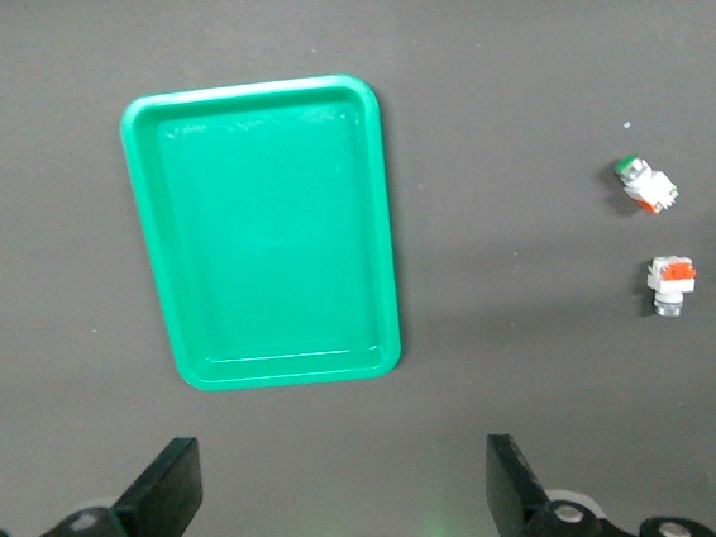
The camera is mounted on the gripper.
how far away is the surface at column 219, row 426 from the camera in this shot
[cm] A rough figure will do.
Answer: I'd estimate 63 cm.
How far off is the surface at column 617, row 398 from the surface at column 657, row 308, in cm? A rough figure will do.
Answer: About 13 cm apart.
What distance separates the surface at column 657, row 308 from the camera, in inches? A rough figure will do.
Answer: Roughly 21 in.
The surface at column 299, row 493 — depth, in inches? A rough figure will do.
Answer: Maybe 26 in.
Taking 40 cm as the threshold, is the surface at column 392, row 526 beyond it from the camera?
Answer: yes
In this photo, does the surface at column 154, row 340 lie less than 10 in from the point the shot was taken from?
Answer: no
